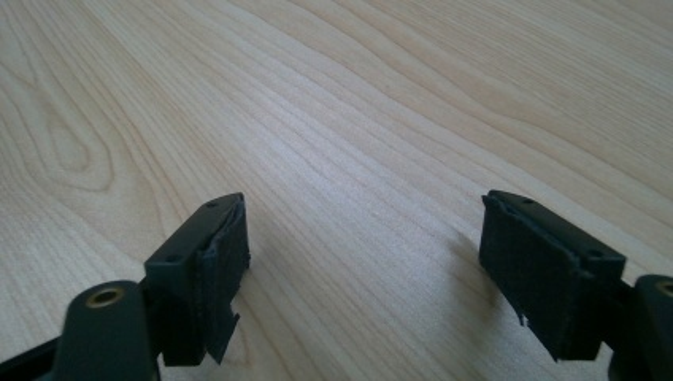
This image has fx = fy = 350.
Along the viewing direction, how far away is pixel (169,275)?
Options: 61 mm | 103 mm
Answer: 61 mm
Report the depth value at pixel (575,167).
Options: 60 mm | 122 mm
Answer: 122 mm
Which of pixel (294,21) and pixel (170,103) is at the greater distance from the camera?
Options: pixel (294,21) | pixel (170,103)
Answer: pixel (294,21)
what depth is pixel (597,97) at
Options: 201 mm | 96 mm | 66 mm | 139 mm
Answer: 139 mm
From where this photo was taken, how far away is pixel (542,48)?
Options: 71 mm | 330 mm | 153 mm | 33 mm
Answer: 153 mm
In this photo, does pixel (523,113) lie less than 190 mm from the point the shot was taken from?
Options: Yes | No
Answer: Yes
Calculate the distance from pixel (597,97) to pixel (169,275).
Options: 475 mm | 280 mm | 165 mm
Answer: 165 mm
